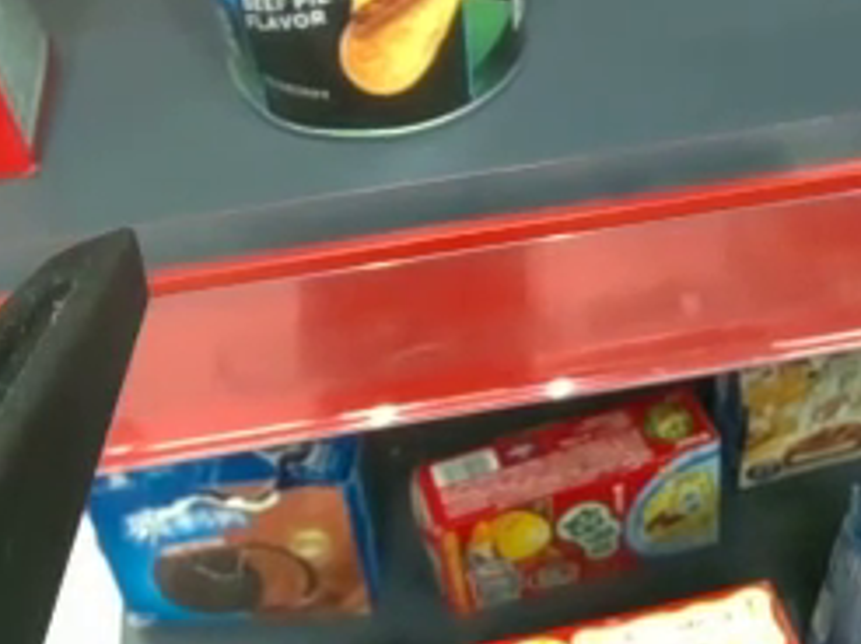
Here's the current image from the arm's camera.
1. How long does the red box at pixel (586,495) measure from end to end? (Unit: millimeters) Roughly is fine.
About 144 millimetres.
